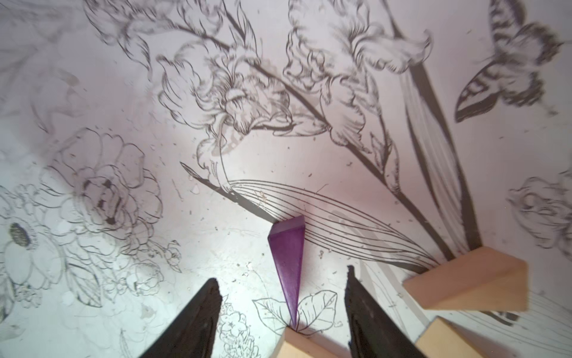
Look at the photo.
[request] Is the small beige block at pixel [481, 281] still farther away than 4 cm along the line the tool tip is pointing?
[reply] no
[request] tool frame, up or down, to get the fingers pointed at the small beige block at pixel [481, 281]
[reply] down
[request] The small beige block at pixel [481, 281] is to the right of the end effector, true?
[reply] yes
